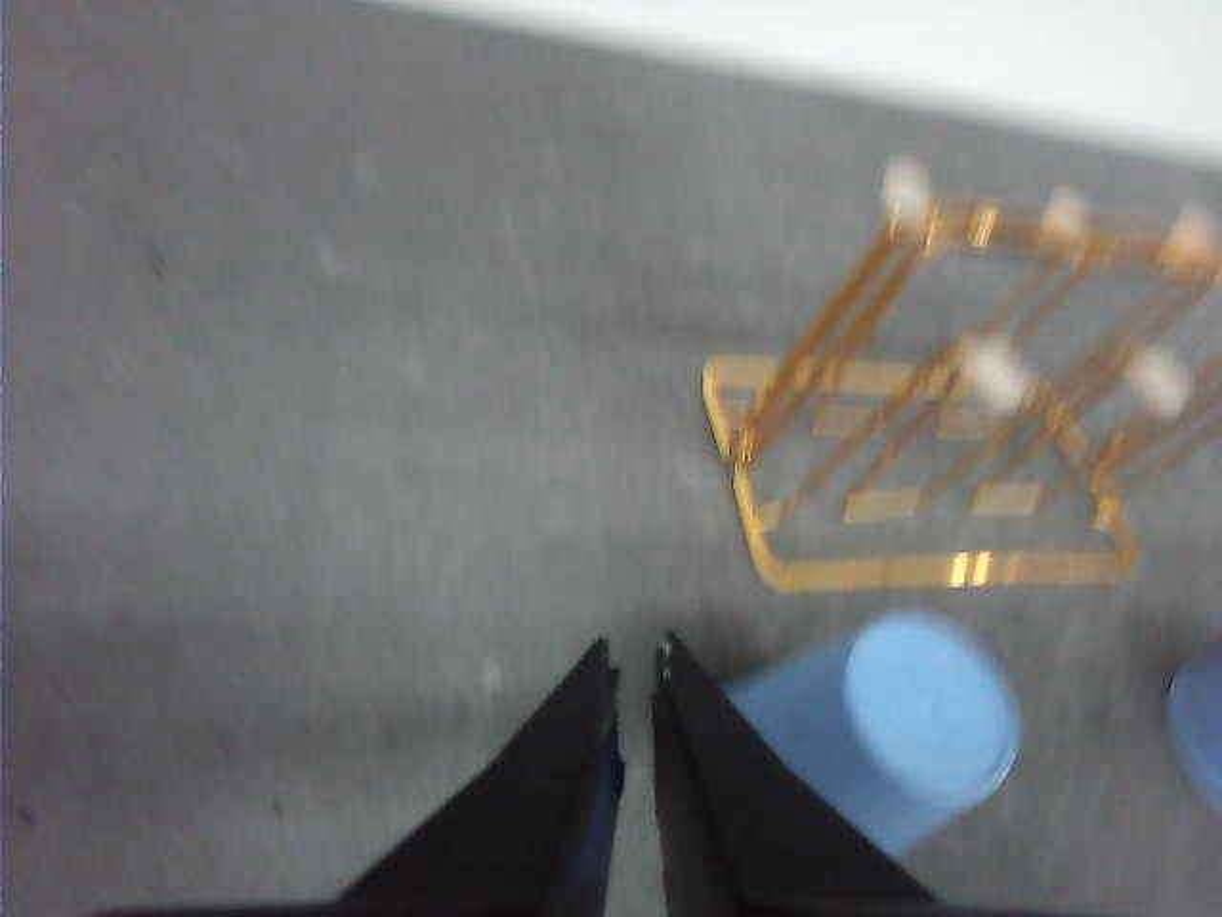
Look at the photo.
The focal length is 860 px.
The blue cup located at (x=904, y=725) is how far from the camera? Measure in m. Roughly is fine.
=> about 0.26 m
